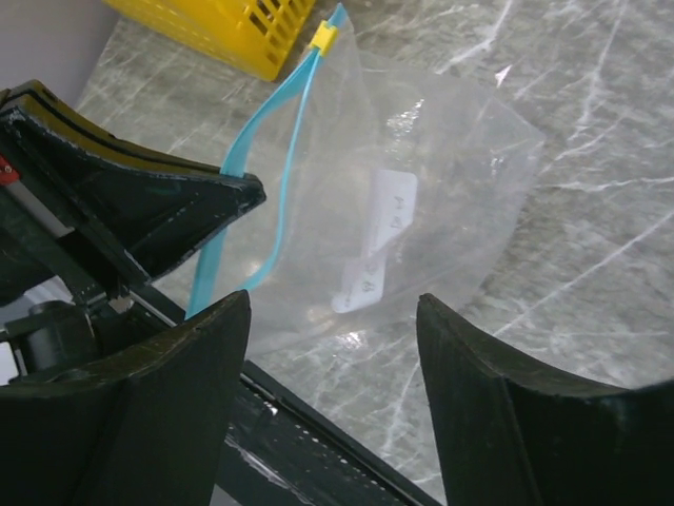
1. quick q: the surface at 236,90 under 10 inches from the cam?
Nope
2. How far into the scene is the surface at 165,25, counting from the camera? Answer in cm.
Somewhere near 47.5 centimeters.
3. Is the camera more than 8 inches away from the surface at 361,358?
Yep
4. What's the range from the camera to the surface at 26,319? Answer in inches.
The surface at 26,319 sits about 15.7 inches away.
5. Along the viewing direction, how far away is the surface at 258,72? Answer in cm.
Depth: 47.4 centimeters.
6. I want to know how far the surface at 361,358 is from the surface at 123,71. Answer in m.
About 0.503 meters, straight-line.
